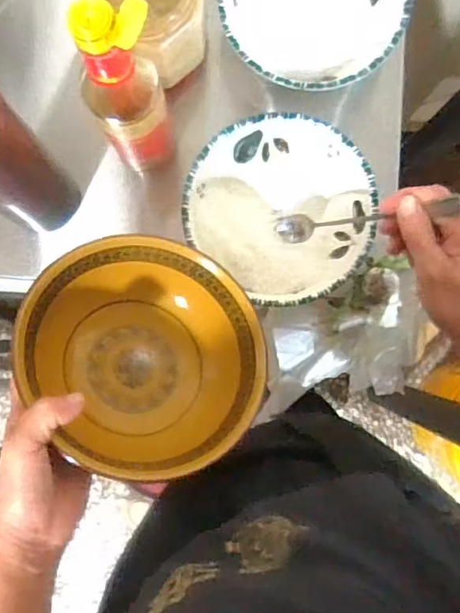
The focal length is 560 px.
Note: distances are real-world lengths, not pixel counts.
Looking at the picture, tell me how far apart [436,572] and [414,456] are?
116.7 cm

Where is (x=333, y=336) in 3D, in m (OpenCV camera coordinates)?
(0.125, 0.037, 0.679)

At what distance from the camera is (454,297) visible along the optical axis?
1.284 ft

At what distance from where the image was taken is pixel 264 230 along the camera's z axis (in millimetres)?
537

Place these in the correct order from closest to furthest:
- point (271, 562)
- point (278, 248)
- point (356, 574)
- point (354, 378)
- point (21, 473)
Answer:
point (356, 574) < point (271, 562) < point (21, 473) < point (278, 248) < point (354, 378)

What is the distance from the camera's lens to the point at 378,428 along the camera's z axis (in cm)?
133.8

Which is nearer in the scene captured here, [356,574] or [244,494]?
[356,574]

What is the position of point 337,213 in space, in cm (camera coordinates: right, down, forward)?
(10.5, -9.1, 54.8)

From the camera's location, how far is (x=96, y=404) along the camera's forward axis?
1.478 ft

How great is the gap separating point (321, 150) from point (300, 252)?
9.9cm

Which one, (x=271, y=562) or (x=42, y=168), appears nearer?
(x=271, y=562)

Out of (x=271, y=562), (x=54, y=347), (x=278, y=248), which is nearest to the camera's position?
(x=271, y=562)

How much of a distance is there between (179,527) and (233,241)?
0.252 m

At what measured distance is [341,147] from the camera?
1.696ft

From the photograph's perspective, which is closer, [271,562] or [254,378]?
[271,562]

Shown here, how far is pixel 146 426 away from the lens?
0.456m

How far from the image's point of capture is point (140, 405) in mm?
462

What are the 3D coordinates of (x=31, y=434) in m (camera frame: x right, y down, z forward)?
(-0.129, 0.083, 0.360)

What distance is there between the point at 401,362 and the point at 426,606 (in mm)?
491

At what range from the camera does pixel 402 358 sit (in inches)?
27.01

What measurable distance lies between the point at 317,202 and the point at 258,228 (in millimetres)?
69

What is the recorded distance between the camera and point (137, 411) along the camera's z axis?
0.459 m

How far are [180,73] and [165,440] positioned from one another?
342 mm
